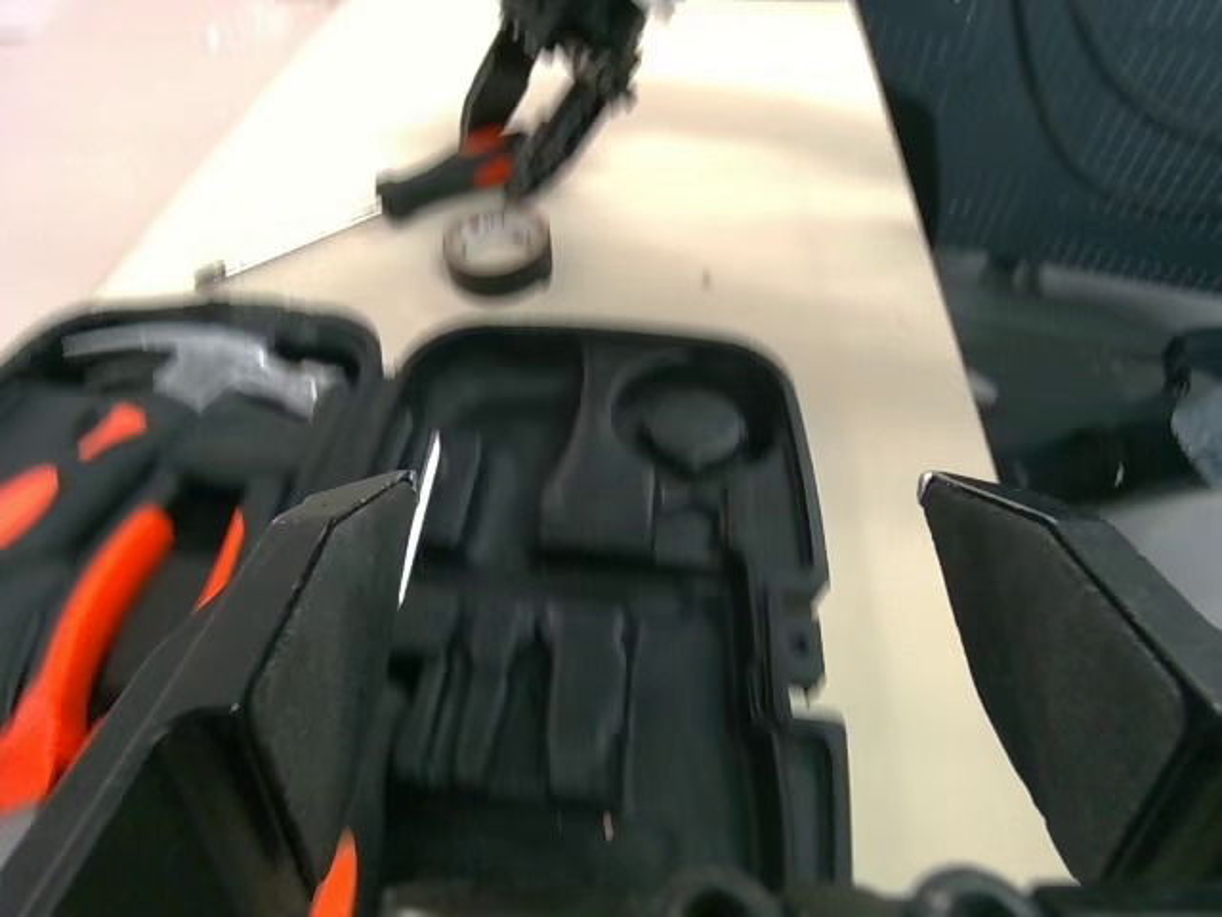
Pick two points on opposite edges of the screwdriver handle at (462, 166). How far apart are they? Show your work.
Physical size ≈ 7.3 cm
Edges: (379, 195), (516, 149)
Apparent size = √((516 - 379)² + (195 - 149)²) = 145 px
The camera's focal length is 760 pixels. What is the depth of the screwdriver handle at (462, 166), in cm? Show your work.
Depth = focal length · physical size / apparent size = 760 · 7.3 / 145 = 38.3 cm
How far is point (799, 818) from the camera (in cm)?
17.1
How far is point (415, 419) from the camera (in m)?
0.255
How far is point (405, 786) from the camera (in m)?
0.183
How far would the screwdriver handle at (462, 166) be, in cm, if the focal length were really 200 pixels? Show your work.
Depth = focal length · physical size / apparent size = 200 · 7.3 / 145 = 10.1 cm
